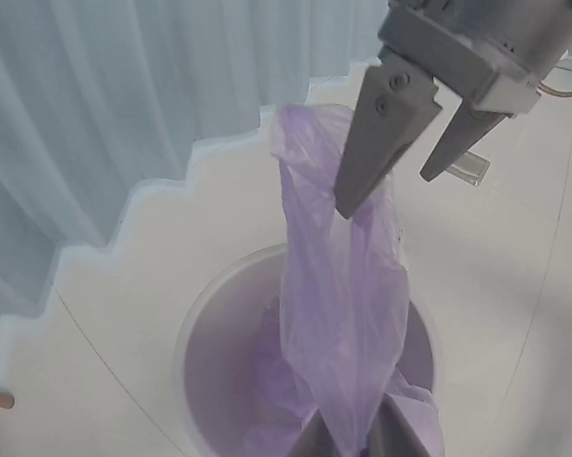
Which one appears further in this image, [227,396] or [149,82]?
[149,82]

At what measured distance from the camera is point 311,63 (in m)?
0.897

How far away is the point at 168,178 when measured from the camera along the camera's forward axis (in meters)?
0.706

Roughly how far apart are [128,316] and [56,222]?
0.774ft

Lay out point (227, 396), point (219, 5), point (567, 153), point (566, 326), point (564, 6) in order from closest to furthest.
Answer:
1. point (564, 6)
2. point (227, 396)
3. point (566, 326)
4. point (219, 5)
5. point (567, 153)

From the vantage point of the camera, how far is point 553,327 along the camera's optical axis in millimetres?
442

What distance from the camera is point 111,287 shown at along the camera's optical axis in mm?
593

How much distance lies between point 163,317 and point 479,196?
70.7 centimetres

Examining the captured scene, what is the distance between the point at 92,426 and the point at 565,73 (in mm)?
2053

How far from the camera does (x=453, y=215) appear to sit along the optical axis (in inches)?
24.49

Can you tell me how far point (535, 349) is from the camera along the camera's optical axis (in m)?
0.427

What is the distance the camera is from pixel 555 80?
102.0cm

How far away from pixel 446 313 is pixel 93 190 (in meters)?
0.670

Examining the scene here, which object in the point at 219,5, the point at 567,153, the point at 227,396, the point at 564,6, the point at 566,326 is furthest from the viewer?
the point at 567,153

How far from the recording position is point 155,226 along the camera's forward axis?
2.213 ft

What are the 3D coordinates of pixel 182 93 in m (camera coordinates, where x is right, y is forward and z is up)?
(-0.235, 0.671, 0.293)

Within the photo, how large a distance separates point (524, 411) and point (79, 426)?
721 millimetres

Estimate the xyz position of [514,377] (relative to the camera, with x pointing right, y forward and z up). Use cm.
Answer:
(36.3, 40.7, -24.9)

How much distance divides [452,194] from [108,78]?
735 millimetres

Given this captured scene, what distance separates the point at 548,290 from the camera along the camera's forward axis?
1.599ft

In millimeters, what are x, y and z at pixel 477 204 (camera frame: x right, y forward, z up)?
(426, 634, 56)

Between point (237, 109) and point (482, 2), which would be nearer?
point (482, 2)
